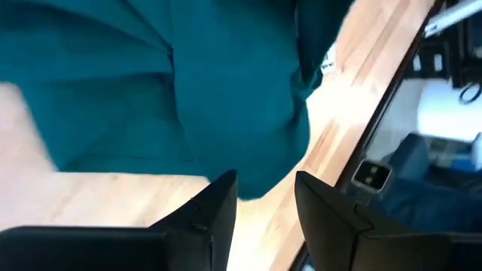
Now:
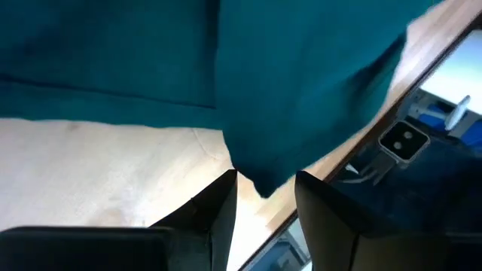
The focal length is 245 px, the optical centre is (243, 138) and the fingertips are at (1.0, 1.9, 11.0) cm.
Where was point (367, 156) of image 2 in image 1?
[350, 192]
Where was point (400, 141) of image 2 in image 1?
[370, 176]
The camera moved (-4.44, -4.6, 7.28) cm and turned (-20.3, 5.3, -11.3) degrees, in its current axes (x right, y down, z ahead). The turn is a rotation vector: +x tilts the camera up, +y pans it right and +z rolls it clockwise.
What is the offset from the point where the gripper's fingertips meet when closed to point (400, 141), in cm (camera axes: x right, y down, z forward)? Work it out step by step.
Same point in image 1: (370, 176)
Lens distortion: small
Without the rotation = (370, 176) rotated by (20.3, -5.3, 11.3) degrees = (341, 110)
Parallax in x = 341 - 400 = -59 px
Pixels from centre = 341 - 243 = 98 px
Depth = (focal length * move right - pixels from centre * move ahead) / parallax = (245 * (-4.44) - 98 * 7.28) / (-59) = (-1087.8 - 713.44) / (-59) = -1801.24 / (-59) = 30.5 cm
Right of the camera: about 19.8 cm
Down from the camera: about 0.5 cm
Offset = (right, down, depth) - fingertips = (19.8, 0.5, 30.5) - (1.0, 1.9, 11.0) = (18.8, -1.4, 19.5) cm
Between the fingers? no
